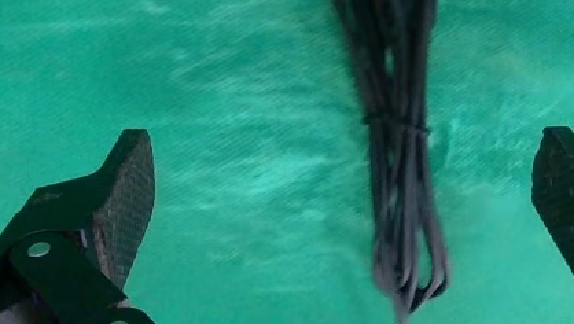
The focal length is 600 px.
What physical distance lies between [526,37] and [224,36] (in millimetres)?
88

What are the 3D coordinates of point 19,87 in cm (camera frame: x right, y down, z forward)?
(-6.8, -1.9, 15.4)

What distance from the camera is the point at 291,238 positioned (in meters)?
0.18

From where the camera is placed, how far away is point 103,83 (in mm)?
157

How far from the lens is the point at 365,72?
0.536 ft

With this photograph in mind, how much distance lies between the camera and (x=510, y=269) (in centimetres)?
19.9

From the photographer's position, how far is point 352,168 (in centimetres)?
17.6

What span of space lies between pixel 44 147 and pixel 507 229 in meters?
0.14

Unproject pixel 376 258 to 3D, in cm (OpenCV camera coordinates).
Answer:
(2.8, 2.9, 18.5)

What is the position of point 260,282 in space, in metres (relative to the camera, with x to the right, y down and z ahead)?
(-0.008, 0.036, 0.184)

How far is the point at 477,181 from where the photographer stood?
0.18 m

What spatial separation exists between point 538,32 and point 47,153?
14.2 cm

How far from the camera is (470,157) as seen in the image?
0.18 metres

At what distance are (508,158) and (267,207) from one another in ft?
0.25

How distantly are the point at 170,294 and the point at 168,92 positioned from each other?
61mm

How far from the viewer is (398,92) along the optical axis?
164 mm

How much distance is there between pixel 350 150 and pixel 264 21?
4.5 centimetres

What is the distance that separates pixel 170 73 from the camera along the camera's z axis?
0.16 meters
